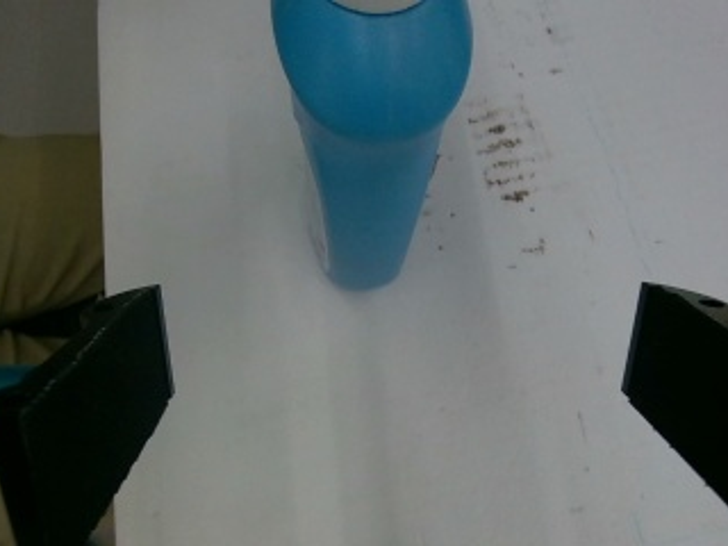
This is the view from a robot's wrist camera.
Question: What's the distance from my viewpoint to pixel (114, 203)?
Answer: 279 millimetres

Question: Which sits closer to the camera, pixel (19, 83) or pixel (426, 255), in this frame?
Answer: pixel (426, 255)

Question: At what distance from the camera does pixel (451, 378) appear?
Answer: 259 millimetres

